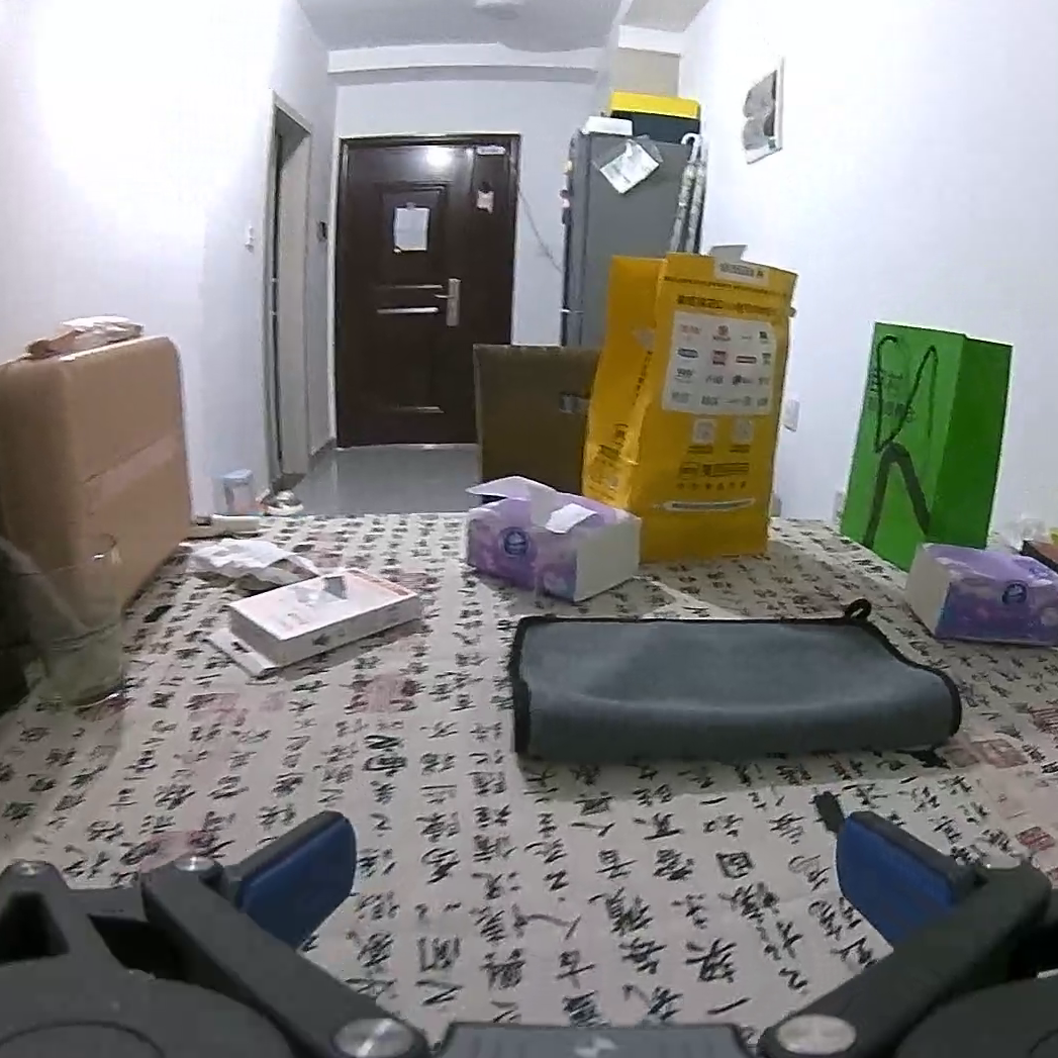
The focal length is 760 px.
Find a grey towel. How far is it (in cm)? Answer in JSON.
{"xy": [599, 691], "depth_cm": 47.2}
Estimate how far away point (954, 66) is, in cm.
106.5
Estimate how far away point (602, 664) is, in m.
0.512
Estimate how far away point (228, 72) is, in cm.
210.6
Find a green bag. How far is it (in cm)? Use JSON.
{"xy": [925, 463], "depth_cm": 74.7}
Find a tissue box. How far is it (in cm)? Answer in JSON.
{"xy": [958, 591], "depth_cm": 59.7}
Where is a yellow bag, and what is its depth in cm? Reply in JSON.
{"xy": [683, 422], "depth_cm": 68.2}
